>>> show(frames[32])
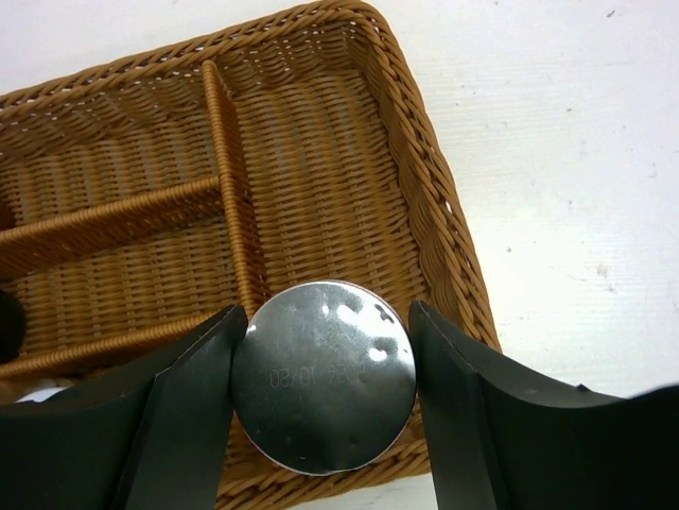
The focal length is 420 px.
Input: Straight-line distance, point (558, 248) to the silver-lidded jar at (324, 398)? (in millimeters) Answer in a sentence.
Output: A string stretched from point (558, 248) to the silver-lidded jar at (324, 398) would measure 232 mm.
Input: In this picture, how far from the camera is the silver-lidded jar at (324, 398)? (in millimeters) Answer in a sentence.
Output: Measured from the camera, the silver-lidded jar at (324, 398) is 117 mm away.
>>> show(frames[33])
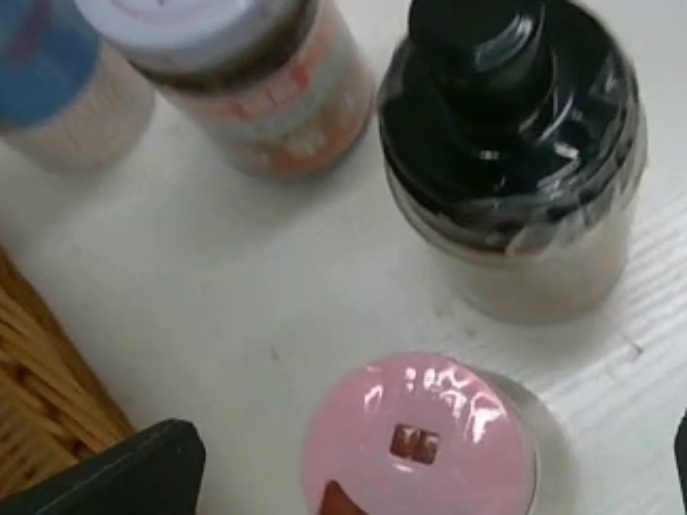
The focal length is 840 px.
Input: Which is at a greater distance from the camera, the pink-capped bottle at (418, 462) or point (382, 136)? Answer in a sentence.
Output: In terms of distance to the camera, between the pink-capped bottle at (418, 462) and point (382, 136) the larger belongs to point (382, 136).
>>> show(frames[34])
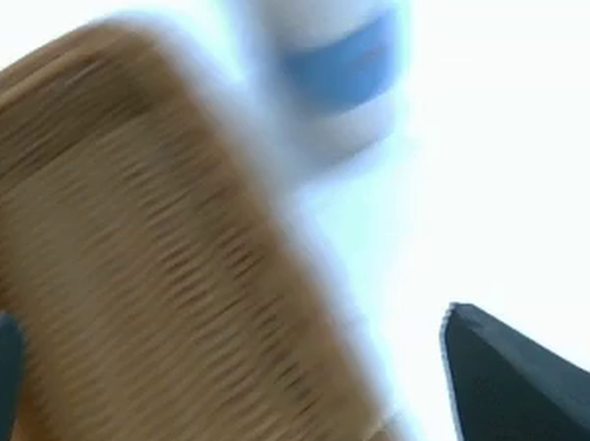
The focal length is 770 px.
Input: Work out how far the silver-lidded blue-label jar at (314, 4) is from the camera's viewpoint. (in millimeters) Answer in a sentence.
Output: The picture puts the silver-lidded blue-label jar at (314, 4) at a depth of 250 mm.
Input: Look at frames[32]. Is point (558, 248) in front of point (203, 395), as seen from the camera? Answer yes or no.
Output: no
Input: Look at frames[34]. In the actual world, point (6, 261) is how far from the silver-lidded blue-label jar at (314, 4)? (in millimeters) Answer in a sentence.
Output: The Euclidean distance from point (6, 261) to the silver-lidded blue-label jar at (314, 4) measures 186 mm.
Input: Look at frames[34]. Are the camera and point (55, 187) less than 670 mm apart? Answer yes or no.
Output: yes
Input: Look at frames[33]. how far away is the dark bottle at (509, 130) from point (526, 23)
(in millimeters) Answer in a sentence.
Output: The distance of point (526, 23) from the dark bottle at (509, 130) is about 27 mm.
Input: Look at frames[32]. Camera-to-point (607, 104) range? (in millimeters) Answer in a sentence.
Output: Looking through the camera, point (607, 104) is about 304 mm away.
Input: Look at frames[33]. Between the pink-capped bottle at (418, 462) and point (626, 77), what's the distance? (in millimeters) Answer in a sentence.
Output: The distance from the pink-capped bottle at (418, 462) to point (626, 77) is 90 mm.
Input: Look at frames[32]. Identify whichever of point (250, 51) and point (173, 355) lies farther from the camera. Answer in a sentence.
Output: Of point (250, 51) and point (173, 355), the one farther from the camera is point (250, 51).
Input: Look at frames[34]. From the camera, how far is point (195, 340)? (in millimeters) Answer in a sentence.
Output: The depth of point (195, 340) is 318 mm.
